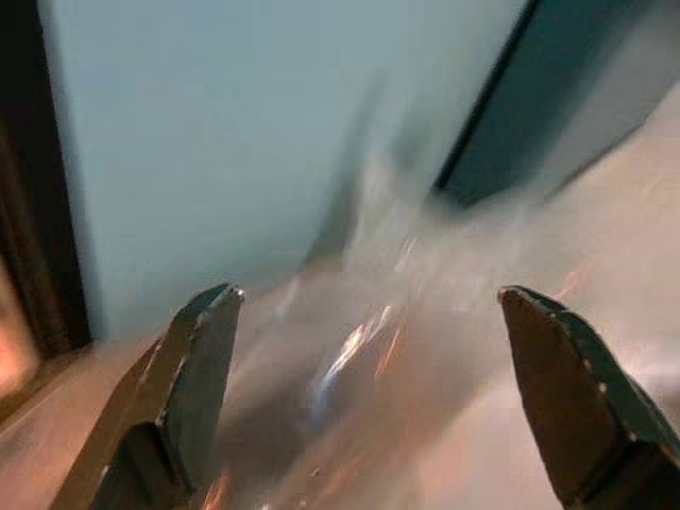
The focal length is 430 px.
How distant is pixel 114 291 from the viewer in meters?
0.281

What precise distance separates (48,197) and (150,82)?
0.076 metres

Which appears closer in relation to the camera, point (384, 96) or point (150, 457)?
point (150, 457)

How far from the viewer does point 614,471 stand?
6.9cm

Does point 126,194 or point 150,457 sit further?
point 126,194

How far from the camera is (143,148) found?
0.228 metres

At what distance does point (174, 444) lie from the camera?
0.228 feet

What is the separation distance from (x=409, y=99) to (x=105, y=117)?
243 mm

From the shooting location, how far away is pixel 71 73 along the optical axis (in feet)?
0.598

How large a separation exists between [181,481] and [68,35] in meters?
0.181

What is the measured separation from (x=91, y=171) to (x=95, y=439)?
0.628ft

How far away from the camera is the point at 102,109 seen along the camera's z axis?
20.0cm

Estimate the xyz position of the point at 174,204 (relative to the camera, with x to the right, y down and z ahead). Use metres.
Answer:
(-0.107, -0.033, 0.267)

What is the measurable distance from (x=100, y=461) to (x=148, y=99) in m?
0.195

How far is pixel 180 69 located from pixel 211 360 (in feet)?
0.581

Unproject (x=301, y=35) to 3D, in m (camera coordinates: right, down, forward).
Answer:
(-0.028, -0.127, 0.249)

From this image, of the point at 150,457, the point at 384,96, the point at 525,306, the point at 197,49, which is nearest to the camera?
the point at 150,457

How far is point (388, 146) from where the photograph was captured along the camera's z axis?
389 mm

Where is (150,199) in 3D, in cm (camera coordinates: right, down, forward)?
(-11.6, -3.4, 25.2)

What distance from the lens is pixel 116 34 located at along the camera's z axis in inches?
7.20

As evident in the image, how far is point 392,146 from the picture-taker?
0.393 m

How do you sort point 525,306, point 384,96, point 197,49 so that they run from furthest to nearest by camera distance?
point 384,96 → point 197,49 → point 525,306
